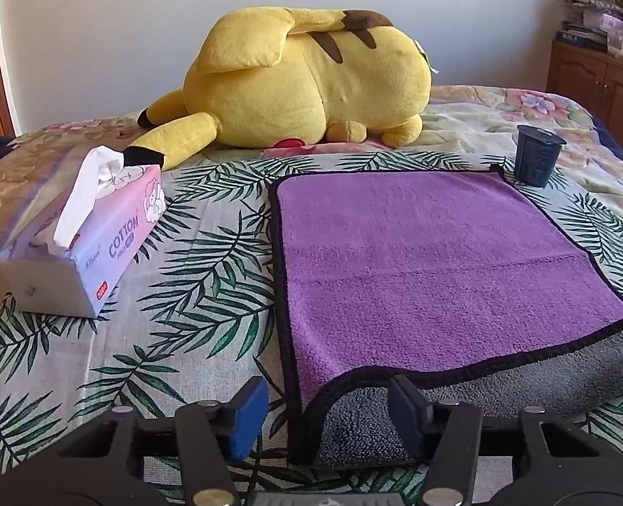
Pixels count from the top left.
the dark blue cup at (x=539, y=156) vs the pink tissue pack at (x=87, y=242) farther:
dark blue cup
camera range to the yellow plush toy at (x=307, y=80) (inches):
20.6
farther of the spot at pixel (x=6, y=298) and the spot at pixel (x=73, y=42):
spot at pixel (x=73, y=42)
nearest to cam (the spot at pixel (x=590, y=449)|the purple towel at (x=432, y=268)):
spot at pixel (x=590, y=449)
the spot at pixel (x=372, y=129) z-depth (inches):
23.1
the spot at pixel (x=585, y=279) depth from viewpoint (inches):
10.8
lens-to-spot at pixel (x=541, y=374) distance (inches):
7.4
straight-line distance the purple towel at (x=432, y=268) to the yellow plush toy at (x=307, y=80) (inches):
14.5
